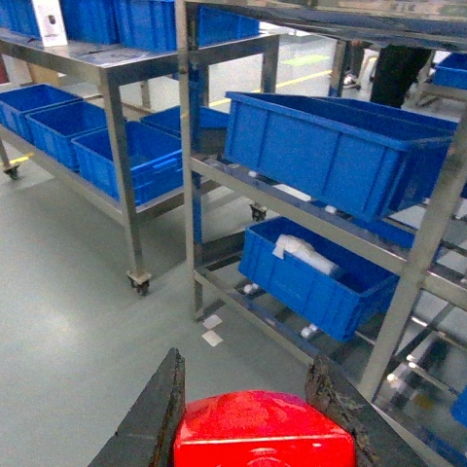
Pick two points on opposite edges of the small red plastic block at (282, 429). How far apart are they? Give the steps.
Physical size ≈ 3.1 cm
Edges: (179, 429), (341, 429)
Apparent size = 341 - 179 = 162 px
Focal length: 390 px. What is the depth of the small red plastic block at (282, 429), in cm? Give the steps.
Distance from the camera = focal length · physical size / apparent size = 390 · 3.1 / 162 = 7.5 cm
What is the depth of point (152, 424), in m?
0.07
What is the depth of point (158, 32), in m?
1.28
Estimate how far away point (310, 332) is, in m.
1.10
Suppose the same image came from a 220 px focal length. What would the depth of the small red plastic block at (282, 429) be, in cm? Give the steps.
Distance from the camera = focal length · physical size / apparent size = 220 · 3.1 / 162 = 4.2 cm
